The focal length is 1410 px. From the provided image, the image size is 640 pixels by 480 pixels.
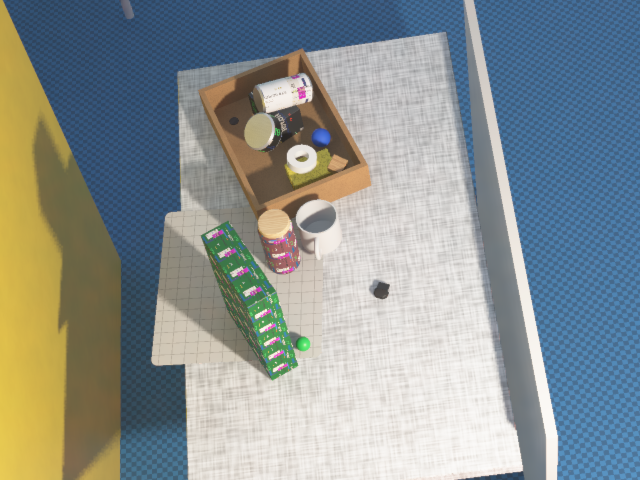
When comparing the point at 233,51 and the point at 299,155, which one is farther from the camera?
the point at 233,51

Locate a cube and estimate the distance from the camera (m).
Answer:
(337, 164), 3.039 m

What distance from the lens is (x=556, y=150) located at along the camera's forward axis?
4019 millimetres

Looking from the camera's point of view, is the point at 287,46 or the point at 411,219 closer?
the point at 411,219

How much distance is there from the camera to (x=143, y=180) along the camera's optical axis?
4157mm

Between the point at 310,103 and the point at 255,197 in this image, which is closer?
the point at 255,197

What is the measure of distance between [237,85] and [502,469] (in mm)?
1103

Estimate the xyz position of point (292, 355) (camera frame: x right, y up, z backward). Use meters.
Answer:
(-0.055, -0.231, -2.814)

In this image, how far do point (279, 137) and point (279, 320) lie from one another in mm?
556

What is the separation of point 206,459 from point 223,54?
1920 mm

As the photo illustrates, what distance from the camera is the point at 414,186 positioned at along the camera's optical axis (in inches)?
120.88

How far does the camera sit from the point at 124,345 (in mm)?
3844

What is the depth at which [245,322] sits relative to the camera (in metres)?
2.76

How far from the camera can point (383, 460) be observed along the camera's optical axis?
271.5 cm

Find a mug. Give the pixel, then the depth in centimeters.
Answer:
[319,227], 303.7 centimeters

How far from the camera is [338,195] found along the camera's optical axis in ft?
10.06

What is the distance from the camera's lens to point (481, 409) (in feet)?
9.02

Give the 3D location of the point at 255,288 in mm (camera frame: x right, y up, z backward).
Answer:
(-121, -91, -2631)

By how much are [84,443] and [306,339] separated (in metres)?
0.75
